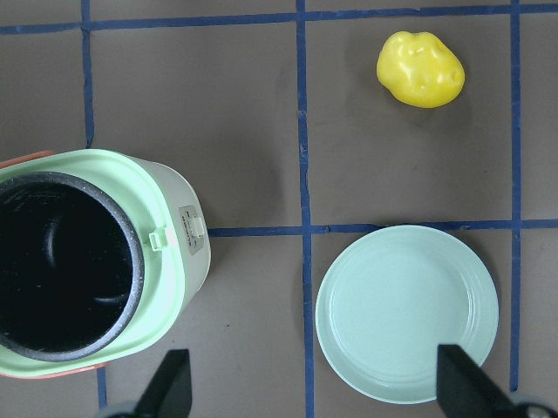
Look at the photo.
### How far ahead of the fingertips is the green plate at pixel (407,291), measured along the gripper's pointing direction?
11.7in

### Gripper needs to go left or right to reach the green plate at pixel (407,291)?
right

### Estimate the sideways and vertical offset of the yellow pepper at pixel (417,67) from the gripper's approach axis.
4.9in to the right, 7.0in up

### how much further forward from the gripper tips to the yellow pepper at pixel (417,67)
10.3in

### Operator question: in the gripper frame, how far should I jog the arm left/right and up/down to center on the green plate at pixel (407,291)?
5.2in to the right, 2.5in down

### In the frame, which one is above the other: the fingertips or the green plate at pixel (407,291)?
the green plate at pixel (407,291)

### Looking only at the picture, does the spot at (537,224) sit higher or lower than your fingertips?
higher

